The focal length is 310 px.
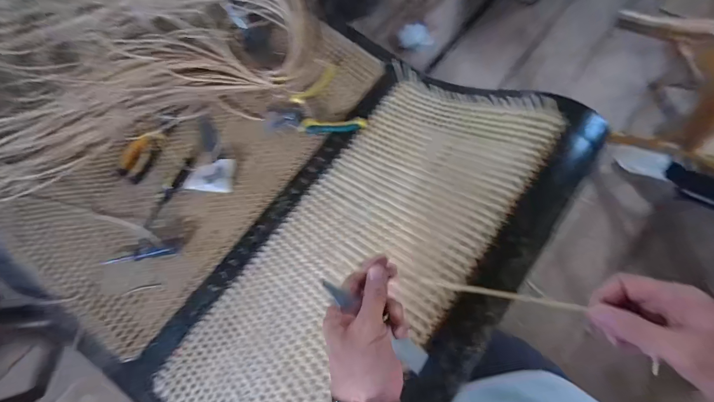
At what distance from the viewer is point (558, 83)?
1.483 metres

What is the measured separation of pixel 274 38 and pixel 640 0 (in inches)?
72.91

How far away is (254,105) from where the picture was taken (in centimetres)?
58.0

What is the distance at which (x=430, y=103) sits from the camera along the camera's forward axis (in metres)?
0.578

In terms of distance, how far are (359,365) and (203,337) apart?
0.341 m

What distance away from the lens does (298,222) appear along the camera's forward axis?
21.04 inches

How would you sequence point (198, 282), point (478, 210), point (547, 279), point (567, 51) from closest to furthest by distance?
point (478, 210) → point (198, 282) → point (547, 279) → point (567, 51)

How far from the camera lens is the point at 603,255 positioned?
1.166 metres

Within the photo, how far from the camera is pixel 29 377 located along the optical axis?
3.809 feet

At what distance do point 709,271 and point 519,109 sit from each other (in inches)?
54.99

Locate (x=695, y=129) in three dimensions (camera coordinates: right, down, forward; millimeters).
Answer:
(1323, -278, 1219)

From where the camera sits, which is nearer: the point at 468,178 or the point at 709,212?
the point at 468,178

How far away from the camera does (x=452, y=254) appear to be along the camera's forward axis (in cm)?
41.6

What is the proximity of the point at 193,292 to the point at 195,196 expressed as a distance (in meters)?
0.159

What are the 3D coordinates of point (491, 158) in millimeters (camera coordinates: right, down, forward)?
(202, -64, 469)

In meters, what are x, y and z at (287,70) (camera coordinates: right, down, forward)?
(-0.132, -0.247, 0.592)

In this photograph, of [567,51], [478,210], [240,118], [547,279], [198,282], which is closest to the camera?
[478,210]

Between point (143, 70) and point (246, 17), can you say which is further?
point (246, 17)

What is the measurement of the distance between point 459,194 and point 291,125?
0.324 metres

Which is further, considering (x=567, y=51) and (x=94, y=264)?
(x=567, y=51)

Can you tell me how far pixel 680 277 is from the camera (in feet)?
4.211

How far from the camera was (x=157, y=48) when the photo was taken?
58.6 cm

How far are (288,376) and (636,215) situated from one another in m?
1.597
